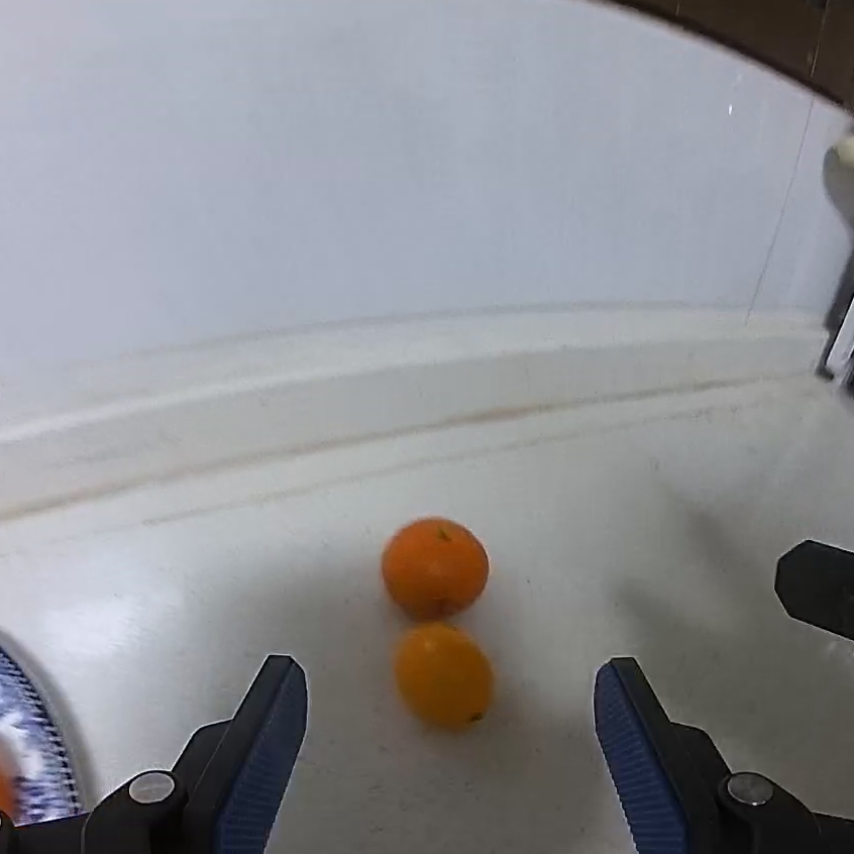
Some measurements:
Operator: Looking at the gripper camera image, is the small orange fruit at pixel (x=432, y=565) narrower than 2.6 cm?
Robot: No
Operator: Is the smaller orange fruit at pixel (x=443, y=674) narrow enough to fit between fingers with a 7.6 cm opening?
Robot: Yes
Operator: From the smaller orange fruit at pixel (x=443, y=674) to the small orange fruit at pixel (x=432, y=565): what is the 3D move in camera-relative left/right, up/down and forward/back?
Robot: 0.4 cm left; 3.3 cm up; 3.3 cm forward
